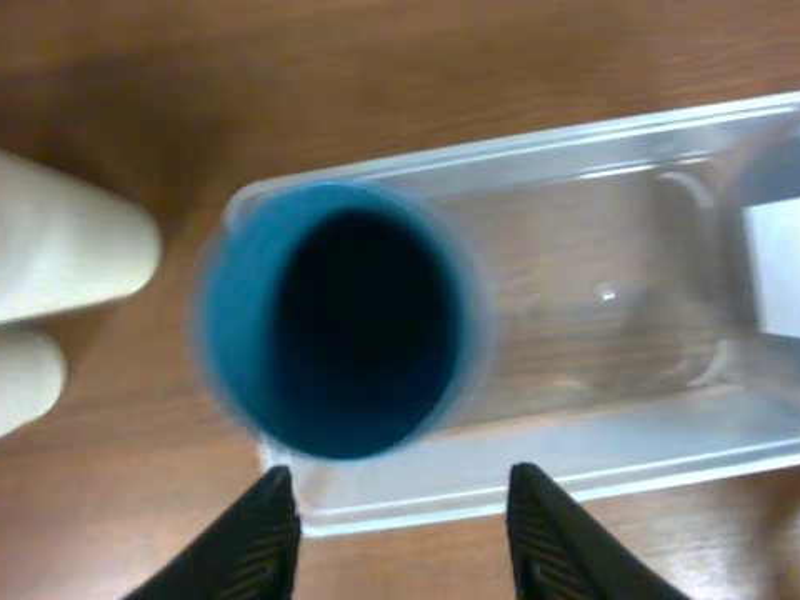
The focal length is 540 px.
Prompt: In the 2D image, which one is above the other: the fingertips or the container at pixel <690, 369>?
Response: the container at pixel <690, 369>

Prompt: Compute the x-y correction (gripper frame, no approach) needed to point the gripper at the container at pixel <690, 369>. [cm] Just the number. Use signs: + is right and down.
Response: 19.4, 13.2

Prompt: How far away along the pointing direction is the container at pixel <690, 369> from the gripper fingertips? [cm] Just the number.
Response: 24.1

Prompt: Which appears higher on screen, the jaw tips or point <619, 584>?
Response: the jaw tips

